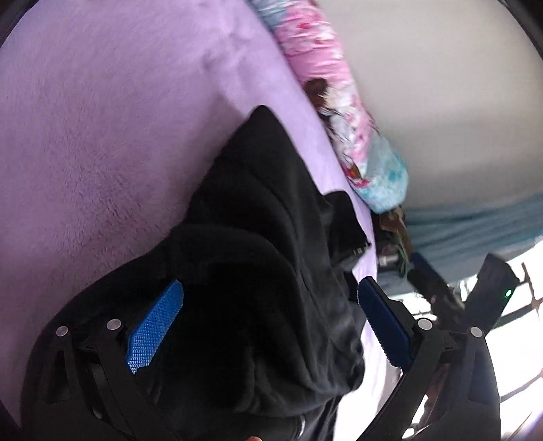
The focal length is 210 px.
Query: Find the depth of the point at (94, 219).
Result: Roughly 3.6 in
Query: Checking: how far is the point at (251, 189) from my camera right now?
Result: Roughly 6.6 in
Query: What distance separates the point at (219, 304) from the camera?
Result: Roughly 5.8 in
